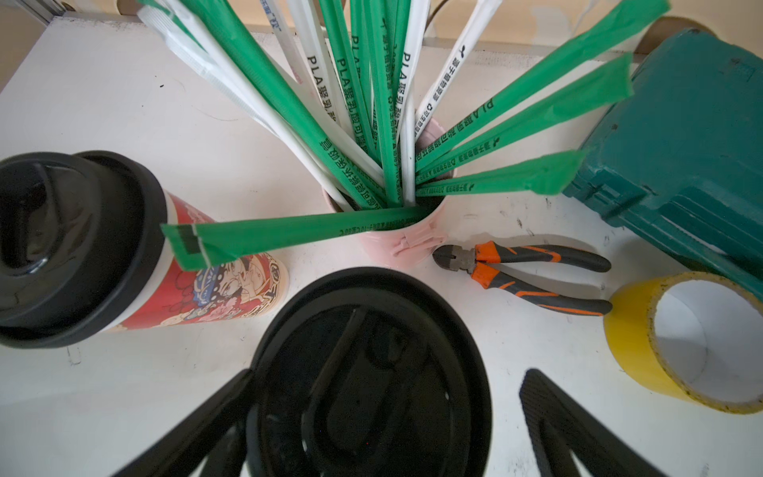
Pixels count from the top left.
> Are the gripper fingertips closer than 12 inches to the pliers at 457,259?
yes
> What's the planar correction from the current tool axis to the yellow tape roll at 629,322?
right by 7.7 inches, down by 2.7 inches
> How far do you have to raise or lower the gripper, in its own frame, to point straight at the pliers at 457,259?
down by 2.0 inches
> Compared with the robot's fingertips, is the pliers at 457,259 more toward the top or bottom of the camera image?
top
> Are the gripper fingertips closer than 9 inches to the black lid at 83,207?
yes
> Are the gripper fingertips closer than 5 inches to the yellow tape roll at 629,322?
no
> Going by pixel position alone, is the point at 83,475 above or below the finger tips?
below
